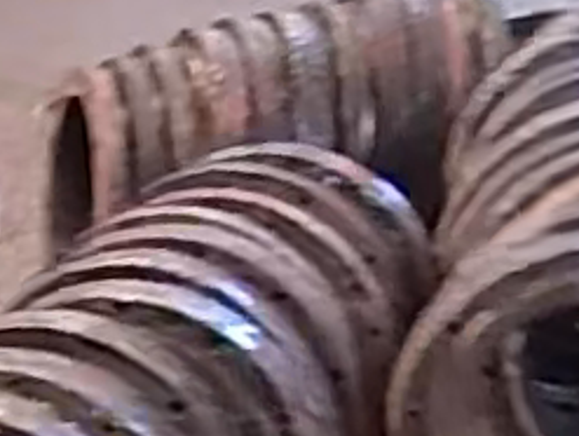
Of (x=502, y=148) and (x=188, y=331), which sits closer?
(x=188, y=331)

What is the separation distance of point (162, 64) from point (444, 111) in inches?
9.19

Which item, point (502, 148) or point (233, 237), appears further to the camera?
point (502, 148)

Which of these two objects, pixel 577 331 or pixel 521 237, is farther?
pixel 577 331

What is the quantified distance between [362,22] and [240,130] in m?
0.185

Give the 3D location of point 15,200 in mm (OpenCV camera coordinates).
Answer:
(-271, -18, 1402)

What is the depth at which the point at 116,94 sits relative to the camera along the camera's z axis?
111.2 centimetres

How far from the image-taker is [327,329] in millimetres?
877

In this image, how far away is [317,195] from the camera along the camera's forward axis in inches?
37.21

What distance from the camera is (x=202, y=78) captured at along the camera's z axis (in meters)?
1.124

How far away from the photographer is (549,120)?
99.9cm

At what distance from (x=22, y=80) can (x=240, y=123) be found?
0.593 metres

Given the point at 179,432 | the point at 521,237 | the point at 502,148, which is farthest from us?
the point at 502,148

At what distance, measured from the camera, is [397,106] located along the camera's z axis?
1.138 m

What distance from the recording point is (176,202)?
93.6cm

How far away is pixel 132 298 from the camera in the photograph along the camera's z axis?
83.1 cm

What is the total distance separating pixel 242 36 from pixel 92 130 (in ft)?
0.497

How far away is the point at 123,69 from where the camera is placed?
3.710 feet

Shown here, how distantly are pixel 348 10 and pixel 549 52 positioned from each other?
206 mm

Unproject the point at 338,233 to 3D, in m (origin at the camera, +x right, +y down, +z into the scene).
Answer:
(0.033, 0.010, 0.931)

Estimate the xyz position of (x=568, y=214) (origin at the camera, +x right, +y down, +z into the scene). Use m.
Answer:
(0.181, -0.002, 0.889)

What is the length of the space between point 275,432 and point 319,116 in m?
0.389

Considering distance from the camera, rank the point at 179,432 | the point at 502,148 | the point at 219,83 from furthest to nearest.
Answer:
the point at 219,83 → the point at 502,148 → the point at 179,432
